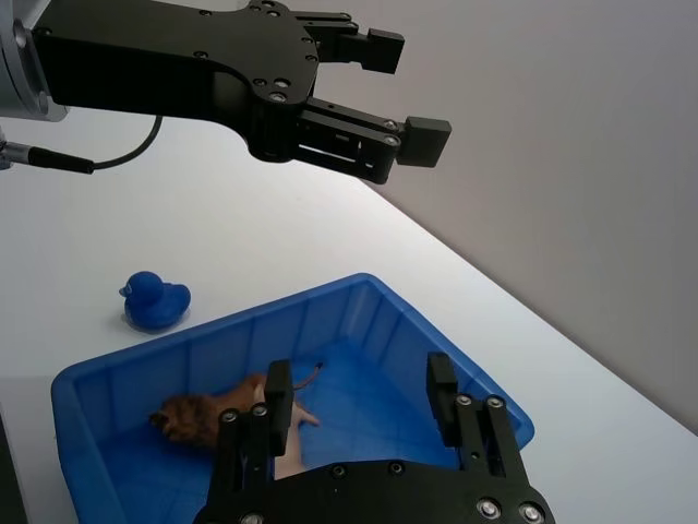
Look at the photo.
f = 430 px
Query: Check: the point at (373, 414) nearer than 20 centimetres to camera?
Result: No.
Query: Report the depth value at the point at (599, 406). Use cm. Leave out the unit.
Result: 41.6
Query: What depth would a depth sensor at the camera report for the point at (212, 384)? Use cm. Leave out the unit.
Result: 29.9
